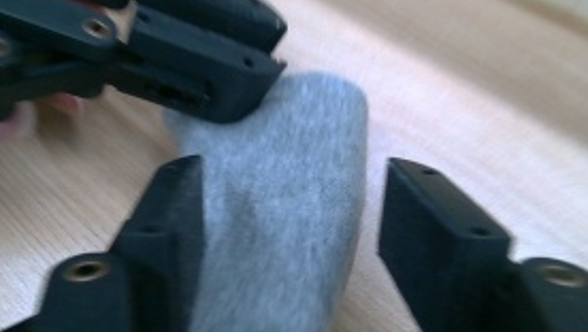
Which is more close to camera, the spot at pixel (303, 101) or the spot at pixel (141, 260)?

spot at pixel (141, 260)

Say which is nearer to the lens: the spot at pixel (22, 7) or the spot at pixel (184, 90).

spot at pixel (22, 7)

the depth at the spot at pixel (456, 275) in cm? Round it. Digits only.

7

Depth of the spot at pixel (50, 296) from the viewer in cm? Round it. Digits only.

6

Find the depth of the spot at pixel (15, 247). Report lengths in cm. Round it. Digits only.

14

Judging from the image, how far is the spot at pixel (15, 247) from the spot at pixel (456, 275) in cm? Round it. Digits only.

14

what's the real distance the spot at pixel (303, 101) to the spot at pixel (22, 7)
Report lengths in cm. Round it. Digits only.

6

